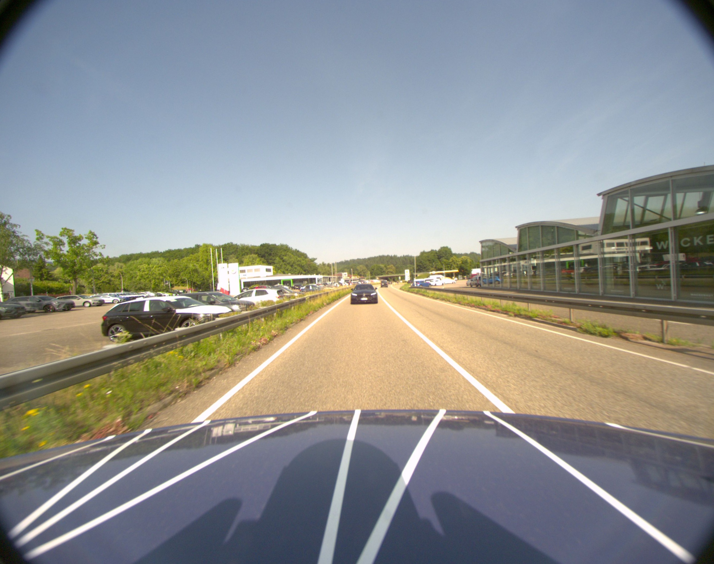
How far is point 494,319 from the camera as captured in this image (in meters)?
10.1

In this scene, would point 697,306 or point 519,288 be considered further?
point 519,288

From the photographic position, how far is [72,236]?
3668 centimetres

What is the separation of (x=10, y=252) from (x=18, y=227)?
13.2ft

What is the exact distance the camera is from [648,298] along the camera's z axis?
1338cm

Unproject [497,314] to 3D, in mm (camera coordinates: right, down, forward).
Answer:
(6231, 1325, 11219)

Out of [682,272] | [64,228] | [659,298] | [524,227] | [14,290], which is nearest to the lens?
[682,272]

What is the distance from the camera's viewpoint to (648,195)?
13.3 meters

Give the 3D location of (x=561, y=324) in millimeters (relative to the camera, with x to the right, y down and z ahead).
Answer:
(6335, 1245, 7804)

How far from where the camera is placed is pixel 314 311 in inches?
518

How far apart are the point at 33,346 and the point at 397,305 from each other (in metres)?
16.1

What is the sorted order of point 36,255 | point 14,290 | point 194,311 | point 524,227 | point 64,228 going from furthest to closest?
1. point 14,290
2. point 64,228
3. point 36,255
4. point 524,227
5. point 194,311

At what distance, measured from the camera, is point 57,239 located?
36529mm

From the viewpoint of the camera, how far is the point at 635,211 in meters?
14.5

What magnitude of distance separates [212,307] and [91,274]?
51932 mm

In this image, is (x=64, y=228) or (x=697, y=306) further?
(x=64, y=228)

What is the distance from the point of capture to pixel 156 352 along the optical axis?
3.81 metres

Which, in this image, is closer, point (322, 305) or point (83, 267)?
point (322, 305)

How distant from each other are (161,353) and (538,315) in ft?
36.7

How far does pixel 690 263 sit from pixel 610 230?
15.9 ft

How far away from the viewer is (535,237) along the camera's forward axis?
22967mm

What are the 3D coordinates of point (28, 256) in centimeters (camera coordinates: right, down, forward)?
(-3482, -300, 2646)

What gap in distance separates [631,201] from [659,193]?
48.0 inches
